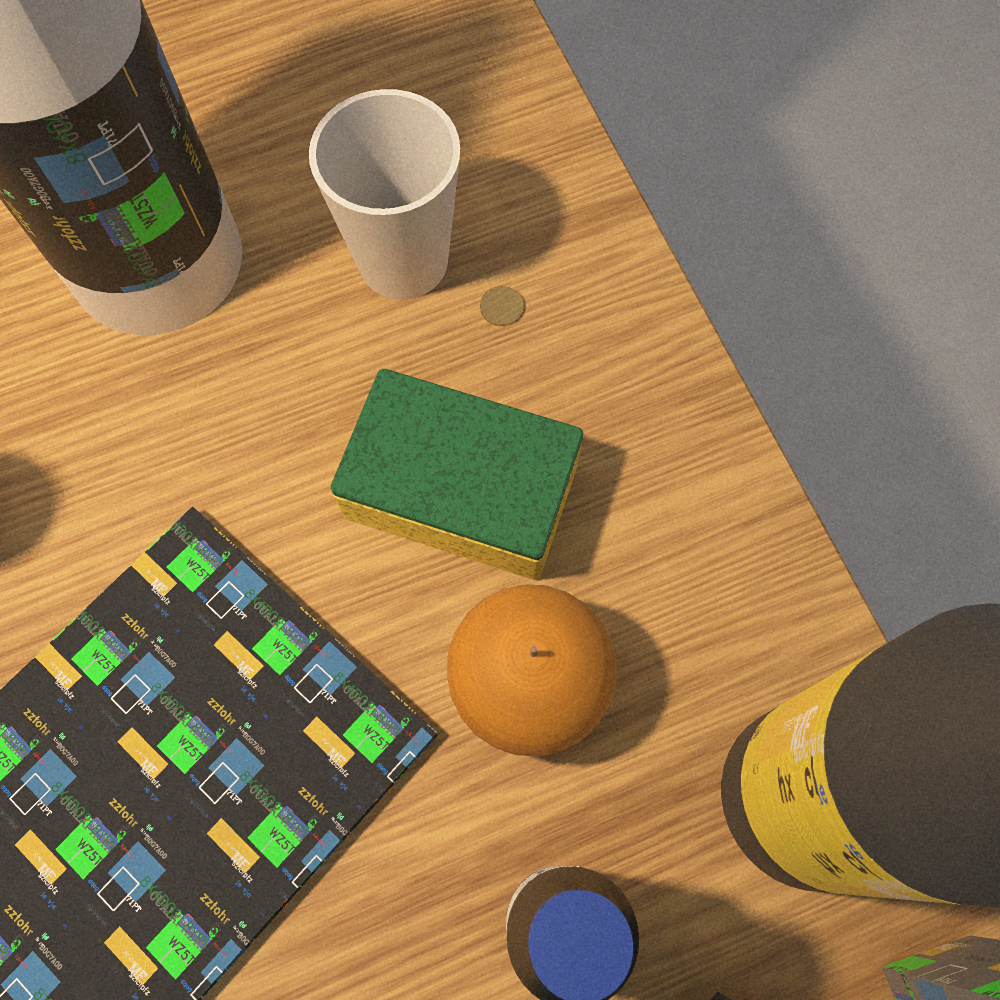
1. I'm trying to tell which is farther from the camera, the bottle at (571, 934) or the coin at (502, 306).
the coin
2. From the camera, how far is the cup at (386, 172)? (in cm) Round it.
around 50 centimeters
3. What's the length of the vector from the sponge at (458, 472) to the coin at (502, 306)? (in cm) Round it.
around 11 centimeters
